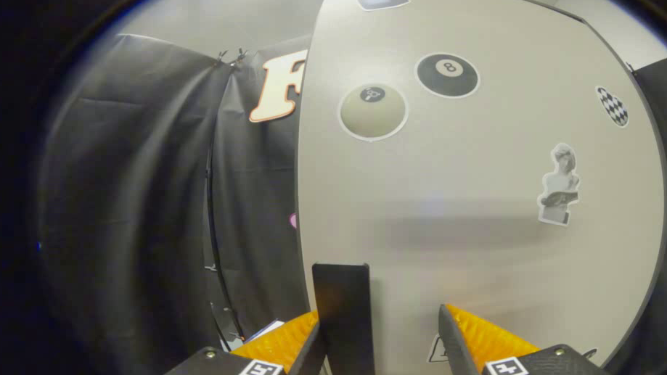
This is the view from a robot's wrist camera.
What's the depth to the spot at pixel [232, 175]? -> Depth: 73.8 cm.
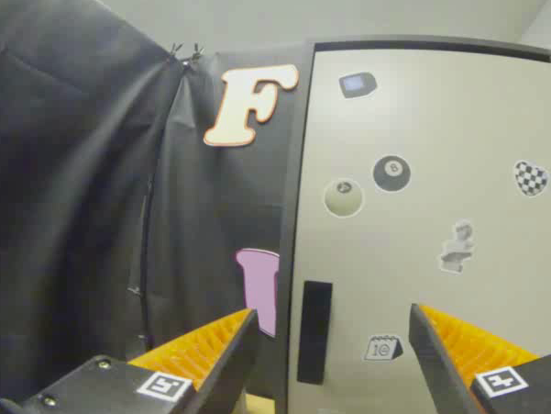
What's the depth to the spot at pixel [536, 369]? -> Depth: 5.1 cm.
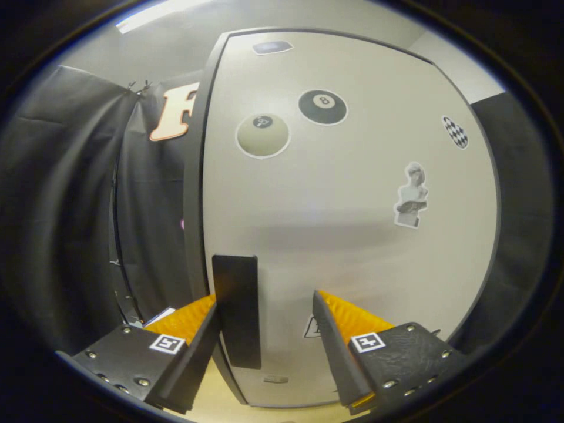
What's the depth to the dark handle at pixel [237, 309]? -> Depth: 11.1 cm.
